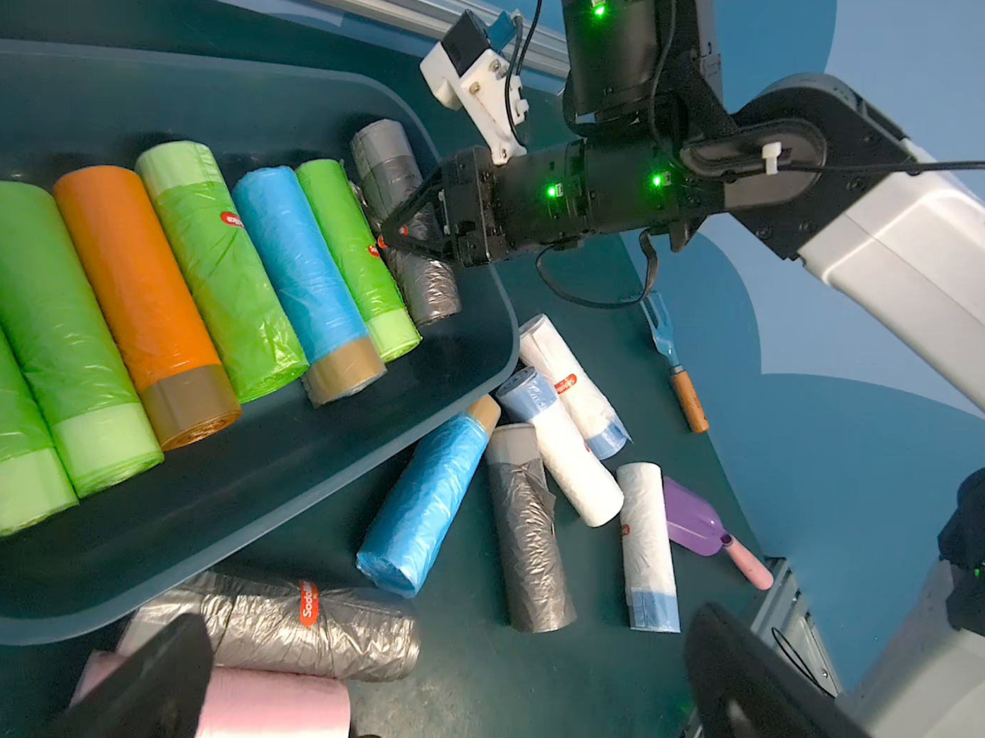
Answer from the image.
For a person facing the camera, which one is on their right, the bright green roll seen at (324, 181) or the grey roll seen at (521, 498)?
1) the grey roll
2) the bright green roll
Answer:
2
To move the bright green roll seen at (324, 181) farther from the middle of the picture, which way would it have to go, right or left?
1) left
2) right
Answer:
1
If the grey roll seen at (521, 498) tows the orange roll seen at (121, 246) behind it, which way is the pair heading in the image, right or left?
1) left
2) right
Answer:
2
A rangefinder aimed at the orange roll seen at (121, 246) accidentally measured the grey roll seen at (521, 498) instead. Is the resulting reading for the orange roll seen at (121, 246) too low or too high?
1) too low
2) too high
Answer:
2
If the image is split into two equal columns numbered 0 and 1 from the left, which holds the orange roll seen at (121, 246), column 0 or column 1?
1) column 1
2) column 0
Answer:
2
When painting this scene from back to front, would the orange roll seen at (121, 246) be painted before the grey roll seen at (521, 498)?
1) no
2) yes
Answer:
1
